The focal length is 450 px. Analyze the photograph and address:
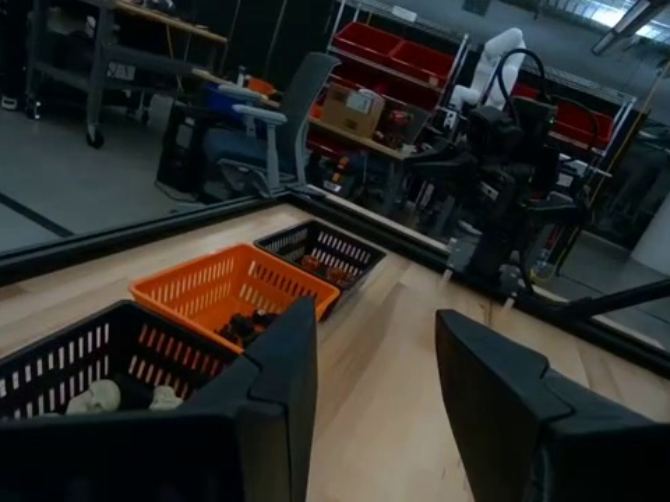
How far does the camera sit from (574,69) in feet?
13.78

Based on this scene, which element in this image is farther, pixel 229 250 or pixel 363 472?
pixel 229 250

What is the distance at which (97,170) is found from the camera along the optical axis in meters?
2.96

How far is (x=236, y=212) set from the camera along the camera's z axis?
0.69 meters

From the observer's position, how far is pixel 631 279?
383.2 centimetres

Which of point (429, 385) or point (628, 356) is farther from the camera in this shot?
point (628, 356)

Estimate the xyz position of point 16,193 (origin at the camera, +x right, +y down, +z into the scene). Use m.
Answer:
(-1.588, -0.289, 2.318)

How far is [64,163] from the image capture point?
2.87 metres

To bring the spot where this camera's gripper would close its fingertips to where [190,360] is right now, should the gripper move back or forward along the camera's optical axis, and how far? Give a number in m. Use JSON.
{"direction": "forward", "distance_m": 0.199}

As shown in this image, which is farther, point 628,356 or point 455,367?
point 628,356

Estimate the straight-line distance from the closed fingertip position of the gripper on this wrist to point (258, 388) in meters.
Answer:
0.05

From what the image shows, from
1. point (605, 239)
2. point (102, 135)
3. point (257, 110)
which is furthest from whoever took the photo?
point (605, 239)

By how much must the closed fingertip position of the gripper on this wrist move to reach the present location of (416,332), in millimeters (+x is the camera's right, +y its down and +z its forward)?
(83, 78, 432)

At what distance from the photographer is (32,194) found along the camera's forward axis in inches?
93.16

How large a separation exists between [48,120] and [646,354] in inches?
160.14

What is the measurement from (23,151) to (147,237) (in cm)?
293.5

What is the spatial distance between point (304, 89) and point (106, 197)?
1.28 meters

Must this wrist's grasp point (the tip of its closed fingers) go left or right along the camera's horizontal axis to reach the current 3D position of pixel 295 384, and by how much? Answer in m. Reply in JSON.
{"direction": "left", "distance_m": 0.022}

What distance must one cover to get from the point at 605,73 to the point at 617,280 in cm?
198.6

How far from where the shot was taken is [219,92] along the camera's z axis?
2.95m

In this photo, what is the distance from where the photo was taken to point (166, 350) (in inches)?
12.24

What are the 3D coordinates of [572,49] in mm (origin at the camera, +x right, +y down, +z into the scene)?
(2262, -1920, 4170)

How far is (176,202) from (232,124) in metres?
0.62

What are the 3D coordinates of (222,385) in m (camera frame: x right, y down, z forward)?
(-0.017, 0.020, 0.068)

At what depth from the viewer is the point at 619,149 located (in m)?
4.06

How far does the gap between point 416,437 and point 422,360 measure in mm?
125

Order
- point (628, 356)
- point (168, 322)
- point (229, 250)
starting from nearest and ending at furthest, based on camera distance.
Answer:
1. point (168, 322)
2. point (229, 250)
3. point (628, 356)
